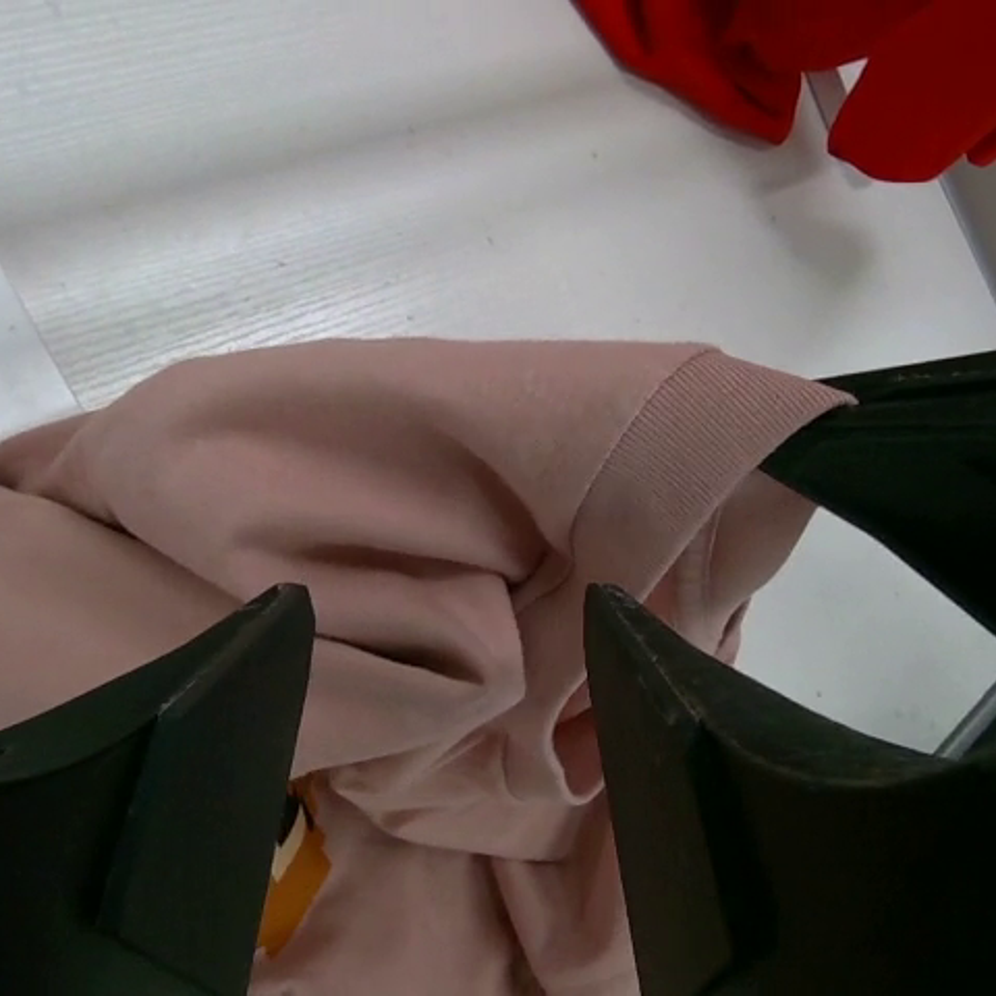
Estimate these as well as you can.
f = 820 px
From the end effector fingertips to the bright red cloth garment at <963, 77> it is 381 millimetres.
